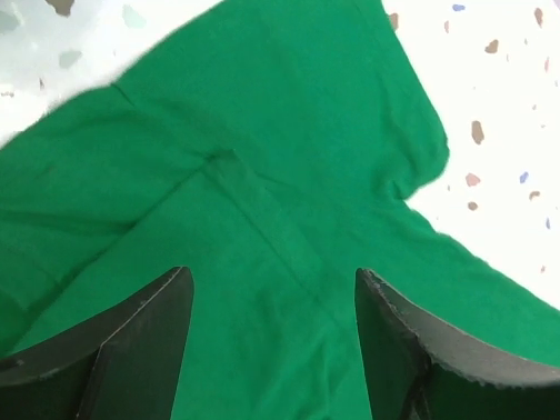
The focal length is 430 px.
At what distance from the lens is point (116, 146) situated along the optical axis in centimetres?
21.4

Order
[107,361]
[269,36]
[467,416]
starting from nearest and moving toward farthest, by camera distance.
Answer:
[467,416], [107,361], [269,36]

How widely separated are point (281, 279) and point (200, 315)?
5.2 cm

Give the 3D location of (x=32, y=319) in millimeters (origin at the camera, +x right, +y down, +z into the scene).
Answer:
(-114, 50, 202)

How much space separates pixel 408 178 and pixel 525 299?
0.586 feet

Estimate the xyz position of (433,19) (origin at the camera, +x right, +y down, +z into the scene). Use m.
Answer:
(0.111, -0.138, 0.306)

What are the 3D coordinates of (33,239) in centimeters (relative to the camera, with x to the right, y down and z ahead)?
(-11.1, 1.3, 19.9)

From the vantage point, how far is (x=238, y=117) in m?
0.243

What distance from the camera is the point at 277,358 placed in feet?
0.865

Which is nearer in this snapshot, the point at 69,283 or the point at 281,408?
the point at 69,283

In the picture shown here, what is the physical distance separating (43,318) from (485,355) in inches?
7.61

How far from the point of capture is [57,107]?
0.203 meters

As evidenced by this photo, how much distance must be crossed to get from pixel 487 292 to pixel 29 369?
35.3 centimetres

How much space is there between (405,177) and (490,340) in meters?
0.169

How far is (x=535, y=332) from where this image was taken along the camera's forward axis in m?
0.384

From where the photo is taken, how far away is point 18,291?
7.73 inches

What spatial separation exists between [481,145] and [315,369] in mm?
216

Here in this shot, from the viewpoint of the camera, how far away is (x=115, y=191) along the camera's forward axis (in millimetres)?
215

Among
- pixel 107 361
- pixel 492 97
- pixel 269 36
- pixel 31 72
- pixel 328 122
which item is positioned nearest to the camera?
pixel 107 361

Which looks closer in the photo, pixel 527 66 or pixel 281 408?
pixel 281 408

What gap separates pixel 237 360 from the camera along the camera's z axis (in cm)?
25.2

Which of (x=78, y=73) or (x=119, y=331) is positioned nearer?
(x=119, y=331)

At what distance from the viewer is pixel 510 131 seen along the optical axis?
35.2 cm
